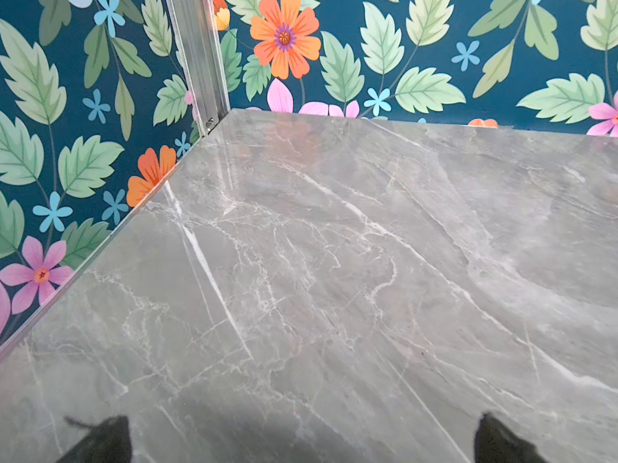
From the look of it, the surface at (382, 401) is 18.0 centimetres from the camera.
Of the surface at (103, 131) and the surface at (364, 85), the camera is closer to the surface at (103, 131).
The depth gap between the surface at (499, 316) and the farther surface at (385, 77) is 19.9 centimetres.
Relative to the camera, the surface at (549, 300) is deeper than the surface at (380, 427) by 5.0 centimetres.
